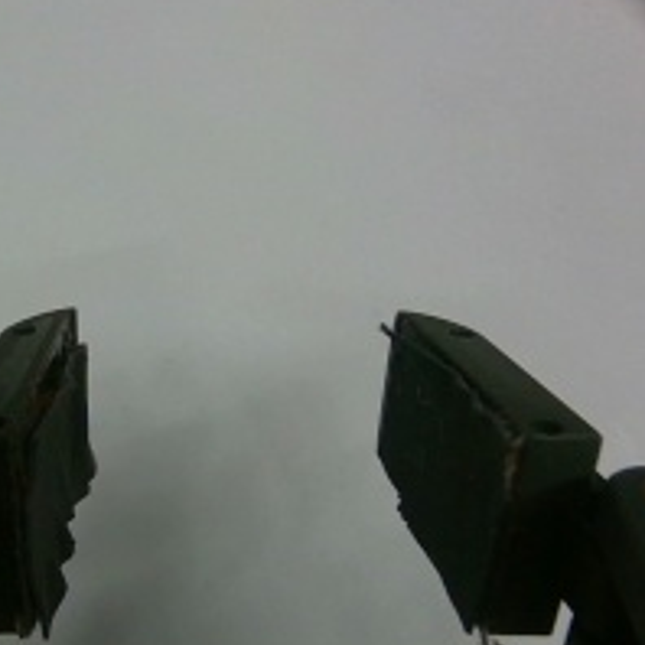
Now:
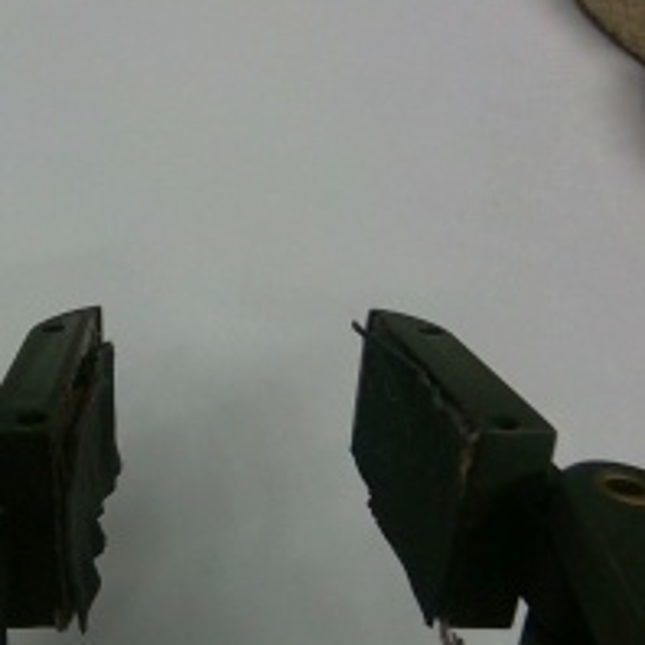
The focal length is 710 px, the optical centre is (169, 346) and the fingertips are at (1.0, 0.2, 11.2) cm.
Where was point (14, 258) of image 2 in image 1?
[29, 256]
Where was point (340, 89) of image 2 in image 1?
[396, 92]
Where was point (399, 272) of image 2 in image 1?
[444, 274]
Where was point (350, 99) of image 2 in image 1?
[406, 102]
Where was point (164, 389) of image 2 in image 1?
[181, 389]
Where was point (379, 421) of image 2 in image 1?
[409, 425]
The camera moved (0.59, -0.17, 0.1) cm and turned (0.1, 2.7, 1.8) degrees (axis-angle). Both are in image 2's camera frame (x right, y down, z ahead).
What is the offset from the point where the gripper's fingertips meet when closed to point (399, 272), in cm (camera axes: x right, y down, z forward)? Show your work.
Same point in image 1: (444, 274)
Lens distortion: small
Corrected for the turn = (444, 274) rotated by (-0.1, -2.7, -1.8) degrees = (404, 269)
Disparity in x = 404 − 399 = 5 px, too small to triangulate
Depth by eye ≈ 19.0 cm
Right of the camera = (x − centre x) × depth ÷ focal length = (399 − 169) × 19.0 ÷ 710 = 6.2 cm
Down from the camera = (y − centre y) × depth ÷ focal length = (272 − 346) × 19.0 ÷ 710 = -2.0 cm
From the fingertips = (right, down, depth) − fingertips = (6.2, -2.0, 19.0) − (1.0, 0.2, 11.2) = (5.2, -2.2, 7.8) cm
Would the fingertips close on that exact spot? no
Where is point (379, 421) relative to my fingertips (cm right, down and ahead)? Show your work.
Same point in image 1: (409, 425)
Lens distortion: small
Corrected for the turn = (409, 425) rotated by (-0.1, -2.7, -1.8) degrees = (375, 418)
Disparity in x = 375 − 379 = -4 px, too small to triangulate
Depth by eye ≈ 9.8 cm
Right of the camera = (x − centre x) × depth ÷ focal length = (379 − 169) × 9.8 ÷ 710 = 2.9 cm
Down from the camera = (y − centre y) × depth ÷ focal length = (421 − 346) × 9.8 ÷ 710 = 1.0 cm
From the fingertips = (right, down, depth) − fingertips = (2.9, 1.0, 9.8) − (1.0, 0.2, 11.2) = (1.9, 0.8, -1.4) cm
Would the fingertips close on that exact spot? yes
